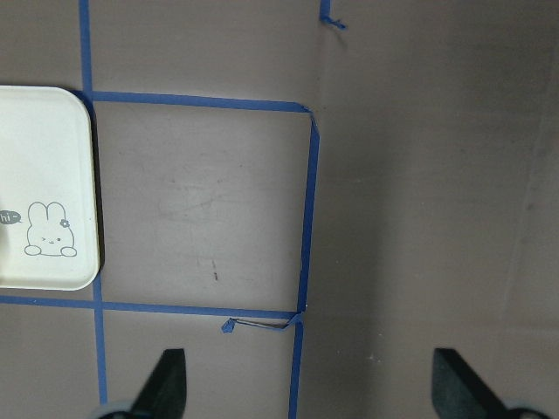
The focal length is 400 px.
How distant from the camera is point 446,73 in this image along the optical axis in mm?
415

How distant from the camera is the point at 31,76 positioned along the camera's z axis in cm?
41.7

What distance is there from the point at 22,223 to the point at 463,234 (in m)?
0.496

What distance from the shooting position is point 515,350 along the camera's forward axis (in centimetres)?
49.1

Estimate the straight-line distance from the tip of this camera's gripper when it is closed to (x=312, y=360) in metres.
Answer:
0.359

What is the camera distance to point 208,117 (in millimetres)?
427

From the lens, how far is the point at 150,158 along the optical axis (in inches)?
17.21

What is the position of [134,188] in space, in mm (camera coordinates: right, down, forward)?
(-162, -25, 445)

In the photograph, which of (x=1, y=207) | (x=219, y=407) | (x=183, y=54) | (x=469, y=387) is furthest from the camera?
(x=219, y=407)

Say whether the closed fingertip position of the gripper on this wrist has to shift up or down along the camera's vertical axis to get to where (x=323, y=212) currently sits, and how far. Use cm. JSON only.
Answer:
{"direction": "up", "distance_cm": 5.6}

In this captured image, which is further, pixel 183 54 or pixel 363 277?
pixel 363 277

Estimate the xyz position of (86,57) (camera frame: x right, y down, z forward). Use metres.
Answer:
(-0.199, -0.158, 0.413)

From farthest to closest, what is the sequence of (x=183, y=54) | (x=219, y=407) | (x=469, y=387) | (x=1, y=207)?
(x=219, y=407) → (x=1, y=207) → (x=183, y=54) → (x=469, y=387)

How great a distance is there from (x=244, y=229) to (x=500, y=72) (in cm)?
31.5

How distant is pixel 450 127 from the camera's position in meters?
0.428

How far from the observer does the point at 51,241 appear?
459 mm

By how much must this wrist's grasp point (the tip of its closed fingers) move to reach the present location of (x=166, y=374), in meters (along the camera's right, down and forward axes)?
(-0.048, -0.007, -0.036)

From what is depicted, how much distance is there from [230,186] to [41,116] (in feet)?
0.690

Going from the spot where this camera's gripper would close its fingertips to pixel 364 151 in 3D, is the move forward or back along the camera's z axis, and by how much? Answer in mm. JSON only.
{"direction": "forward", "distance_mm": 274}

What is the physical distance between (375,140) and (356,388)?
0.997 ft

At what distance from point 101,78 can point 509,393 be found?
60.3cm

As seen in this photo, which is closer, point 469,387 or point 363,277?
point 469,387

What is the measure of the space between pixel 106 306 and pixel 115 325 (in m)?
0.026

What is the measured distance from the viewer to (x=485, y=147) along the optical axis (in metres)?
0.433

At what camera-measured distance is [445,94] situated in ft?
1.378

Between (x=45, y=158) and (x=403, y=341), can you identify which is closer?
(x=45, y=158)

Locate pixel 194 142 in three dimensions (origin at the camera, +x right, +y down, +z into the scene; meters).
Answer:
(-0.093, -0.073, 0.433)
